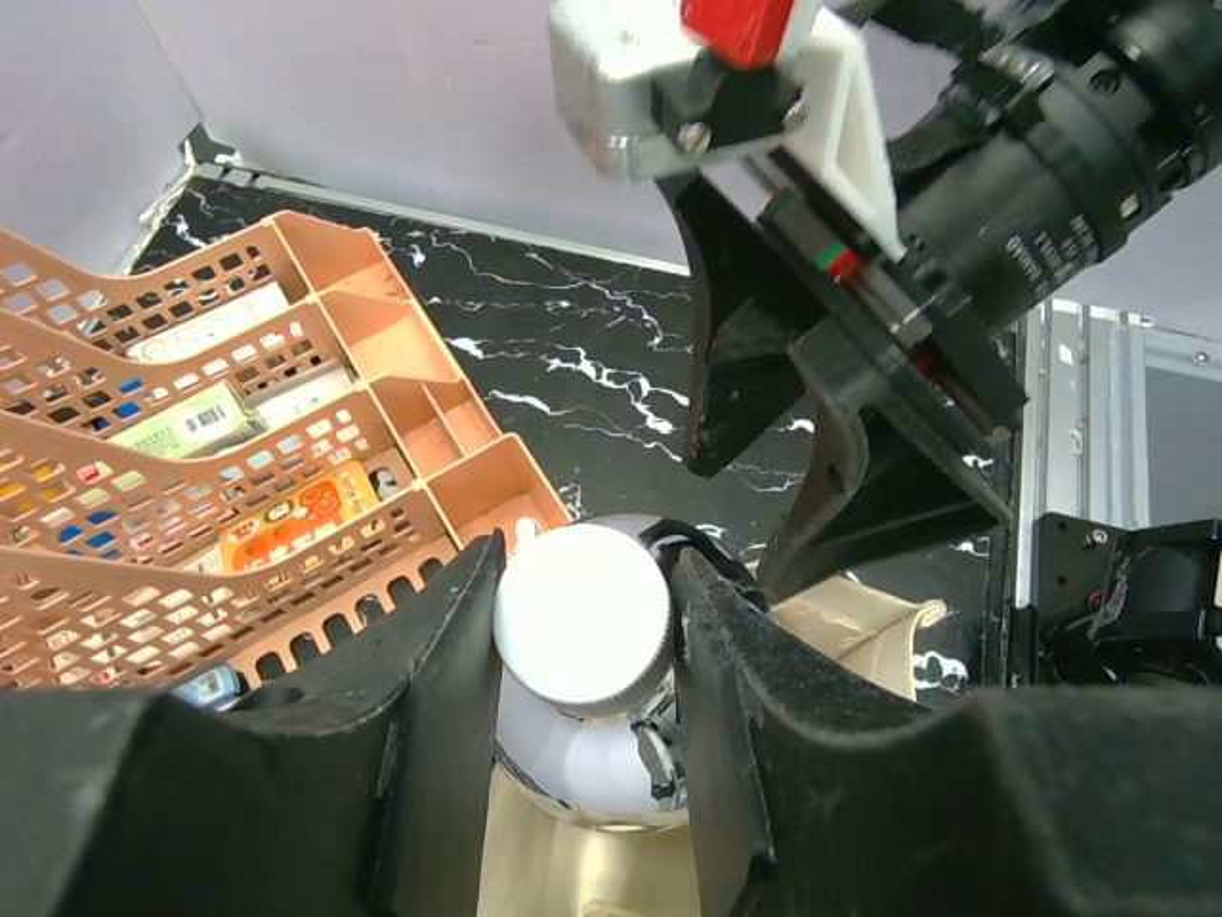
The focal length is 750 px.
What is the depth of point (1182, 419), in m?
0.557
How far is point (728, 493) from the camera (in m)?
0.534
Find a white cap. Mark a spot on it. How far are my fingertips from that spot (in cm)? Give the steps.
Where the fingertips would meet: pixel (587, 559), depth ~ 14.9 cm
White cap: pixel (583, 597), depth ~ 12.5 cm
Ahead = object depth - fingertip depth = 12.5 - 14.9 = -2.4 cm
Right of the fingertips ~ 0.0 cm
Down from the fingertips ~ 0.3 cm
Distance = sqrt(ahead**2 + right**2 + down**2) = sqrt((-2.4)**2 + 0.0**2 + 0.3**2) = 2.4 cm
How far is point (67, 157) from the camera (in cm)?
57.4
